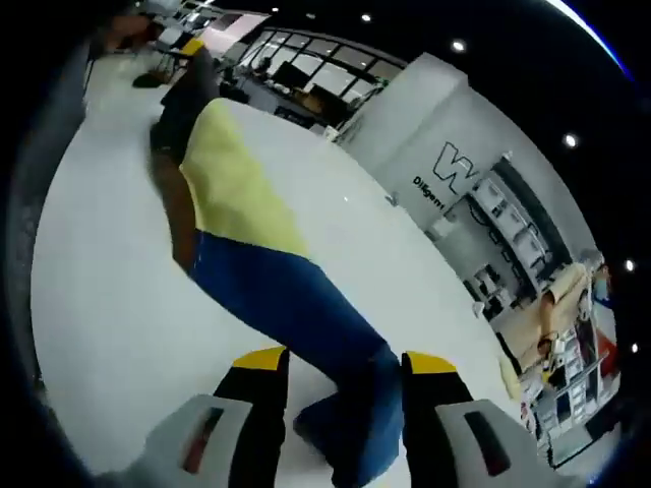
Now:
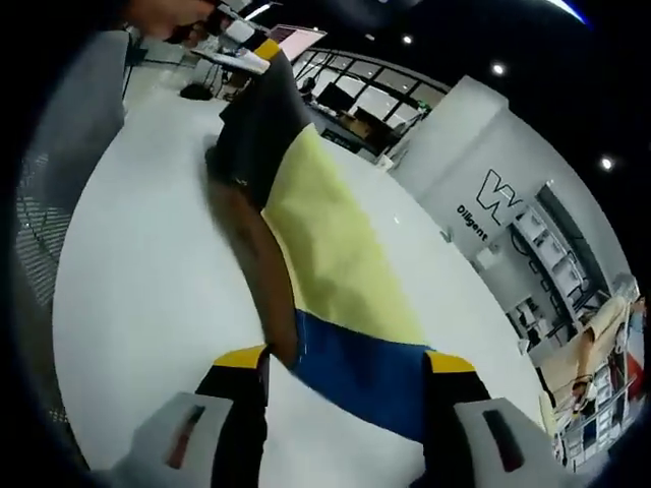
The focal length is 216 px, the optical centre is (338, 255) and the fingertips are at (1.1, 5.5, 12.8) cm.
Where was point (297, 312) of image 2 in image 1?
[197, 231]
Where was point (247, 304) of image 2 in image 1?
[165, 237]
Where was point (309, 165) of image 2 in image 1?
[212, 127]
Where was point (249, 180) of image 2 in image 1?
[172, 145]
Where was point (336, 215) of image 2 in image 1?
[228, 160]
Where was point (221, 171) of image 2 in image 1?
[155, 143]
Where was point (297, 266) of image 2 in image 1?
[200, 200]
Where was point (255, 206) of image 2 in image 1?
[176, 165]
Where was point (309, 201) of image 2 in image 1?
[211, 153]
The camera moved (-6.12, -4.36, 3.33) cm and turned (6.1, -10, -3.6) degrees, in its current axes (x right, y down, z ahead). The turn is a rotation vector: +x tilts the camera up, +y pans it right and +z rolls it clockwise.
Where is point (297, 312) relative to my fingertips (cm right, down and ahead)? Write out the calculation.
Same point in image 1: (197, 231)
Lens distortion: too large to triangulate
Depth by eye ≈ 14.8 cm
Right of the camera ≈ -2.9 cm
Down from the camera ≈ 4.1 cm
From the fingertips = (right, down, depth) - fingertips = (-2.9, 4.1, 14.8) - (1.1, 5.5, 12.8) = (-4.0, -1.4, 2.0) cm
Between the fingers? no
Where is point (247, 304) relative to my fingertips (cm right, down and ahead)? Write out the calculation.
Same point in image 1: (165, 237)
Lens distortion: too large to triangulate
Depth by eye ≈ 13.9 cm
Right of the camera ≈ -6.4 cm
Down from the camera ≈ 3.4 cm
From the fingertips = (right, down, depth) - fingertips = (-6.4, 3.4, 13.9) - (1.1, 5.5, 12.8) = (-7.5, -2.1, 1.1) cm
Between the fingers? no
